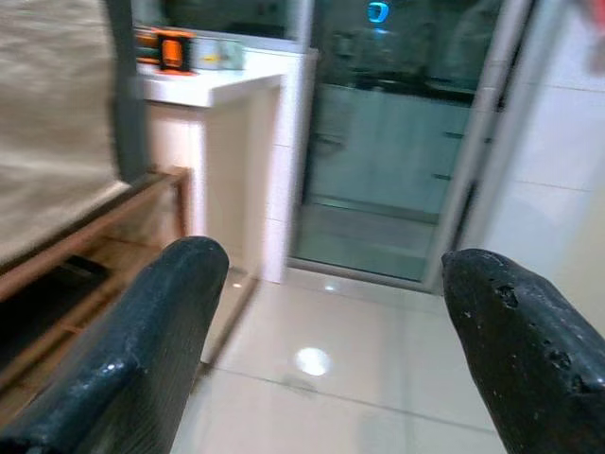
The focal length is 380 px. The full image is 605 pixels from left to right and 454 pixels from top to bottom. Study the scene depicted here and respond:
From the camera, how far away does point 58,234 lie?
1.599 ft

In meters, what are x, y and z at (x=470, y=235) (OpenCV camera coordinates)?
(0.580, 0.047, 1.317)

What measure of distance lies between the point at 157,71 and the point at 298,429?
2.909ft

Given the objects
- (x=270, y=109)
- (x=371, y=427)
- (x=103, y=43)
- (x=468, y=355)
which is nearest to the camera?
(x=468, y=355)

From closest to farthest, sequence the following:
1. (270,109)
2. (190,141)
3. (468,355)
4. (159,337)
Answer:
(159,337) → (468,355) → (190,141) → (270,109)

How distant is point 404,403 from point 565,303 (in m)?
1.05

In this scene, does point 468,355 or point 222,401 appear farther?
point 222,401

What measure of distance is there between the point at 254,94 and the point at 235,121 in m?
0.11

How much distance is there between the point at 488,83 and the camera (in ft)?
3.75

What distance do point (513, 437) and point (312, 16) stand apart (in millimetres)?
1228

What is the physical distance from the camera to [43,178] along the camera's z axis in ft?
1.49

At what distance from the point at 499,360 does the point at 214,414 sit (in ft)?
3.27

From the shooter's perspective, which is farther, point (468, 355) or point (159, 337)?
point (468, 355)

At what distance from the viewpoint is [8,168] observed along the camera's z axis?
16.20 inches

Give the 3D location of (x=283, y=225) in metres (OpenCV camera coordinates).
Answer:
(-0.066, 0.014, 1.314)

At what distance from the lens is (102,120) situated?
535mm

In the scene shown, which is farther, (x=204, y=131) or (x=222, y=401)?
(x=222, y=401)

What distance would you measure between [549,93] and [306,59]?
69.2 cm

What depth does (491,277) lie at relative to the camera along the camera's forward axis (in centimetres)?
7.8

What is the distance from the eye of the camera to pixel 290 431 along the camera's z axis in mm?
906

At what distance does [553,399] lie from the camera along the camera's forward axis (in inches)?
2.42

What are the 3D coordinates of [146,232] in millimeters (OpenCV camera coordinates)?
(-339, 24, 829)

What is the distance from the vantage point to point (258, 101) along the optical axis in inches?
39.42
